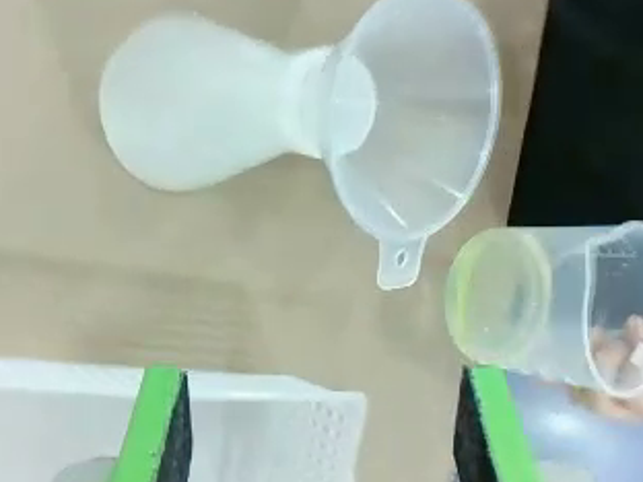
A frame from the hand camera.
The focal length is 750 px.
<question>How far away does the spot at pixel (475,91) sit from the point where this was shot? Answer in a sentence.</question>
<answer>The z-distance from the camera to the spot at pixel (475,91) is 31.0 cm.</answer>
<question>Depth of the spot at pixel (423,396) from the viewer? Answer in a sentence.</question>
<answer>From the viewpoint of this photo, the spot at pixel (423,396) is 62.6 cm away.</answer>
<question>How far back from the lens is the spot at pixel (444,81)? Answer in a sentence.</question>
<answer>The camera is separated from the spot at pixel (444,81) by 31.2 cm.</answer>
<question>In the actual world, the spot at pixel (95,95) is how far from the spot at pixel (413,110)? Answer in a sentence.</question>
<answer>The distance of the spot at pixel (95,95) from the spot at pixel (413,110) is about 20.1 cm.</answer>
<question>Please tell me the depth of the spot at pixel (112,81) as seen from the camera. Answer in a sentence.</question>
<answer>Relative to the camera, the spot at pixel (112,81) sits at a depth of 40.7 cm.</answer>
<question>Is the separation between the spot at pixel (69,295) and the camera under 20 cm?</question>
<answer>no</answer>
